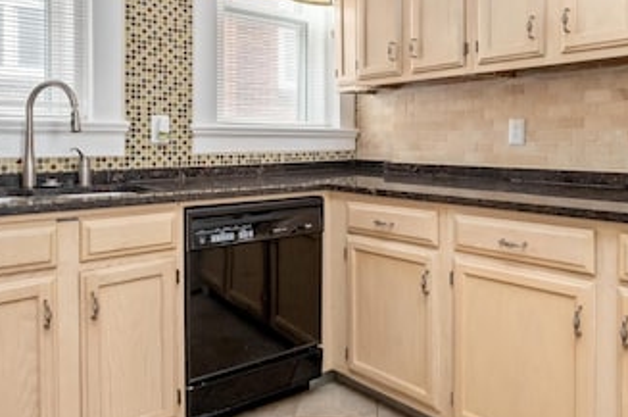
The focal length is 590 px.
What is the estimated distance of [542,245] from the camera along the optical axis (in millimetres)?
1861

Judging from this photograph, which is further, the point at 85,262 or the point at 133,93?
the point at 133,93

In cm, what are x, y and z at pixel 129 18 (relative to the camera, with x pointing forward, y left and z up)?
(248, 80, 83)

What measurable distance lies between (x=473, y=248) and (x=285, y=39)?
1699 millimetres

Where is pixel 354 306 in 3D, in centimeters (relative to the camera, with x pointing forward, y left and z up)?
(263, -18, -42)

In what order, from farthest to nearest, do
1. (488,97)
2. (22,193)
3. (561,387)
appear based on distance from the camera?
(488,97) > (22,193) > (561,387)

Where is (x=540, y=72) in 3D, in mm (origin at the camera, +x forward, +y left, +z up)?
(2414, -963, 584)

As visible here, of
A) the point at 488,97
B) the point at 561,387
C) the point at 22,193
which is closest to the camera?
the point at 561,387

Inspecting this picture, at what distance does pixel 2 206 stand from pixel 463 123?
200cm

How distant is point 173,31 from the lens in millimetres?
2634

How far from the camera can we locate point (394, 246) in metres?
2.40

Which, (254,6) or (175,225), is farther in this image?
(254,6)

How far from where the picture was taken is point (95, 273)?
200 centimetres

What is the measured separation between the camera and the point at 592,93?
230 cm

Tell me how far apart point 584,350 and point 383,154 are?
175 centimetres

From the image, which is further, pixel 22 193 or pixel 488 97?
pixel 488 97

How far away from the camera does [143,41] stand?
254 cm

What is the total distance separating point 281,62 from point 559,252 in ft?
6.26

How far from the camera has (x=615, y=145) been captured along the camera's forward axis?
7.37ft

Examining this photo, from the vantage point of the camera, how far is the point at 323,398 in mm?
2659

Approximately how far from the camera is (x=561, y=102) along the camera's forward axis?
2.41 meters

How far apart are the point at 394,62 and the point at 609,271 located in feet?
4.73

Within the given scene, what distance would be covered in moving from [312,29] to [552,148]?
1514 millimetres
